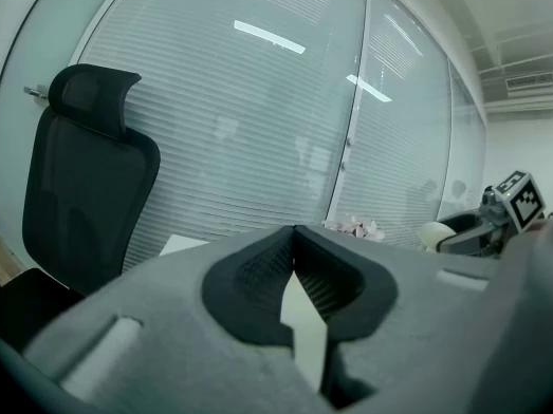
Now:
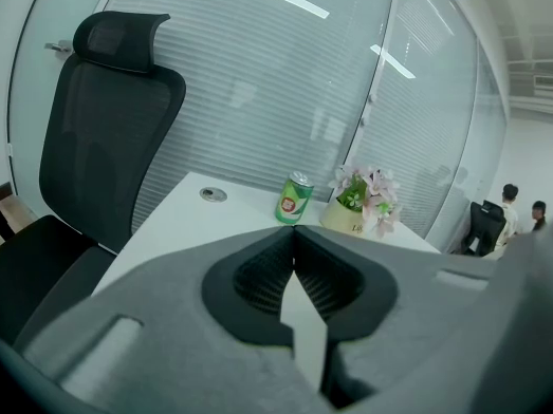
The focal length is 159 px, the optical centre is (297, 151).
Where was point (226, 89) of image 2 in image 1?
[209, 131]
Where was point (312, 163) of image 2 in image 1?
[300, 193]
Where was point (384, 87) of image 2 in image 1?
[364, 112]
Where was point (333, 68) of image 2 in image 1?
[313, 100]
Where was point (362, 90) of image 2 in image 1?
[343, 117]
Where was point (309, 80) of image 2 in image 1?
[290, 116]
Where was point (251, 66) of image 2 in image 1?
[231, 106]
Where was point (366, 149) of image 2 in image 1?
[352, 175]
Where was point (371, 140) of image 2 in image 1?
[357, 165]
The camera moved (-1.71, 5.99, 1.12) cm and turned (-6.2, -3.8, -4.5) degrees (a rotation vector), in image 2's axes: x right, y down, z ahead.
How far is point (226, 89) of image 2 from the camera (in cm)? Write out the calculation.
Match in image 1: (209, 131)
Lens distortion: too large to triangulate
Depth ≈ 44.4 cm
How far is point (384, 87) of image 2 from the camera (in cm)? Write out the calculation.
Match in image 1: (364, 112)
Lens distortion: too large to triangulate
Depth ≈ 58.4 cm
